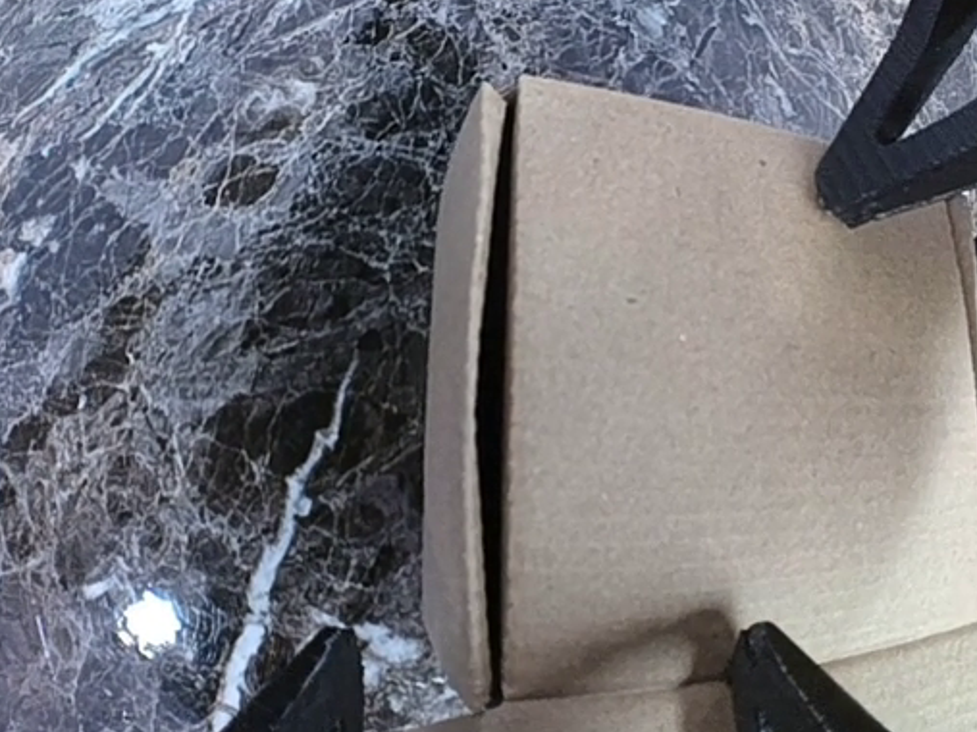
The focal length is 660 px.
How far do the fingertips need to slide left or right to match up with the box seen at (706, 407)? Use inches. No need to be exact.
Approximately 1 in right.
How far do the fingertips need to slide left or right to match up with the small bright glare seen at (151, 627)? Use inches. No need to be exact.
Approximately 4 in left.
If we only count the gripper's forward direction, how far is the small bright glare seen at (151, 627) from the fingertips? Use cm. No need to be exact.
Roughly 2 cm.
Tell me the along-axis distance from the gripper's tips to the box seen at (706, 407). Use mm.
I'd say 24 mm.
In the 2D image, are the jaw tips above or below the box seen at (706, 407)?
In the 2D image, the jaw tips are below the box seen at (706, 407).
